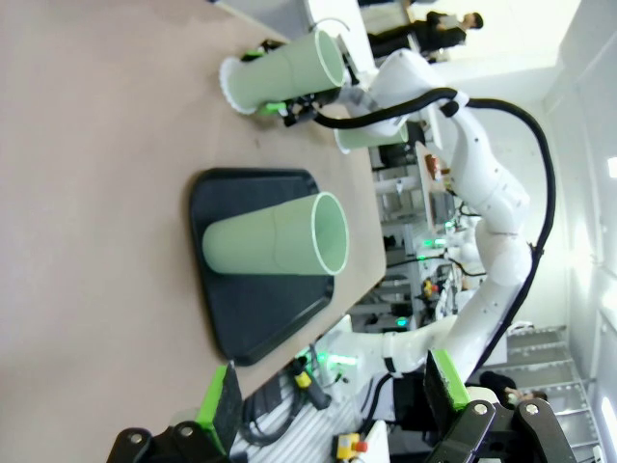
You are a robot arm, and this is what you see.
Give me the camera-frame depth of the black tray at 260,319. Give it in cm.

Around 49.6 cm.

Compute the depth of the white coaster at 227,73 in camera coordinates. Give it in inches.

19.1 in from the camera.

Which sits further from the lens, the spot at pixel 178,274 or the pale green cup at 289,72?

The more distant is the pale green cup at 289,72.

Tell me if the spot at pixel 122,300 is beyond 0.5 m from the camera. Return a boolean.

False

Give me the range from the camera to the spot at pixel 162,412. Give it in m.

The spot at pixel 162,412 sits about 0.322 m away.

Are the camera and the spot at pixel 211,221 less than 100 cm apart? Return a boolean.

True

